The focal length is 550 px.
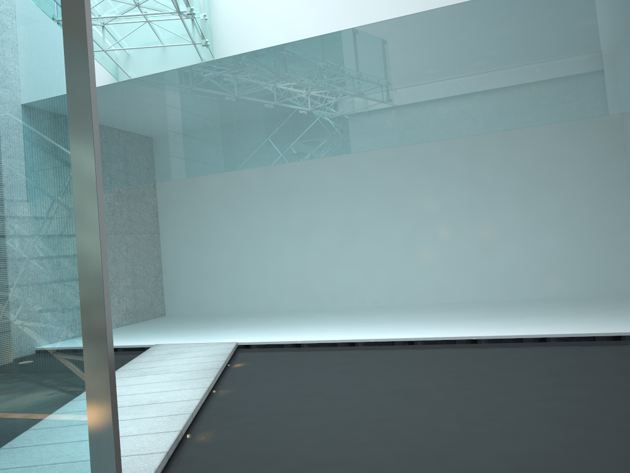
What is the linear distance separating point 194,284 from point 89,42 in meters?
6.33

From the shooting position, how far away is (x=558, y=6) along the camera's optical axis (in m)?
4.12

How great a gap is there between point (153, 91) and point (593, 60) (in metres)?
3.90

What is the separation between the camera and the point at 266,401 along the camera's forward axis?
10.3 feet

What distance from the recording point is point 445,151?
6642mm

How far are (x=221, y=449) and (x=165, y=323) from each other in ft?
15.9

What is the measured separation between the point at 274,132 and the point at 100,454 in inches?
140

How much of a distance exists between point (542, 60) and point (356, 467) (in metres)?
3.36

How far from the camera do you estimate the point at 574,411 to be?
8.25ft

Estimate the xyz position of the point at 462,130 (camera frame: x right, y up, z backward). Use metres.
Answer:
(1.17, 0.70, -4.35)

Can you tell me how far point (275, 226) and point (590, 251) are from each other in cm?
386

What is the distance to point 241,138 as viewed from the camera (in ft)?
16.5

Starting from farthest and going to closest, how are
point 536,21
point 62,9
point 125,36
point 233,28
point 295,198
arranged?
point 295,198 > point 233,28 > point 125,36 > point 536,21 > point 62,9

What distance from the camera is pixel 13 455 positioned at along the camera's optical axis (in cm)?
184

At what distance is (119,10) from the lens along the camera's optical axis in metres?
4.64

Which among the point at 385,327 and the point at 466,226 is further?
the point at 466,226

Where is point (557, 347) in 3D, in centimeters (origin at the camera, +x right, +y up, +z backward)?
(172, -92, -388)

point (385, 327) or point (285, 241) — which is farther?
point (285, 241)

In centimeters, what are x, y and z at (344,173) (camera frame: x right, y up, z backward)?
(38, 57, -708)

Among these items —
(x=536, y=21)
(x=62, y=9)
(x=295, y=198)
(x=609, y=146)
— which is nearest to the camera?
(x=62, y=9)

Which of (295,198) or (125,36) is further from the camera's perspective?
(295,198)

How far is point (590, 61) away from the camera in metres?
4.04

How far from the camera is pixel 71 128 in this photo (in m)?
1.78
